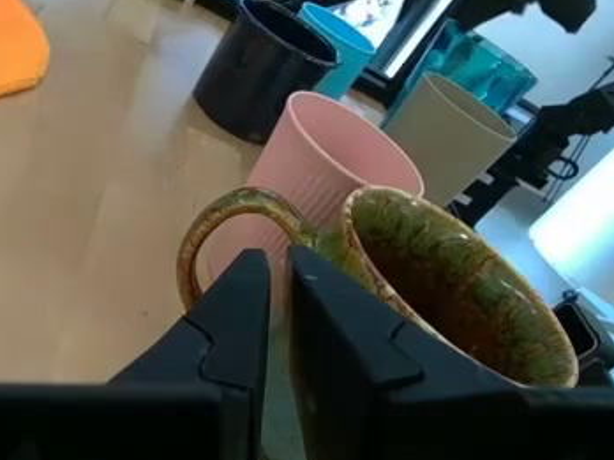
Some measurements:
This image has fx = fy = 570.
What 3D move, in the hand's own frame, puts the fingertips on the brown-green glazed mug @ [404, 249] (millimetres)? right: 71 mm / down: 65 mm / forward: 135 mm
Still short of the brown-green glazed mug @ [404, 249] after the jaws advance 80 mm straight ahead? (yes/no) yes
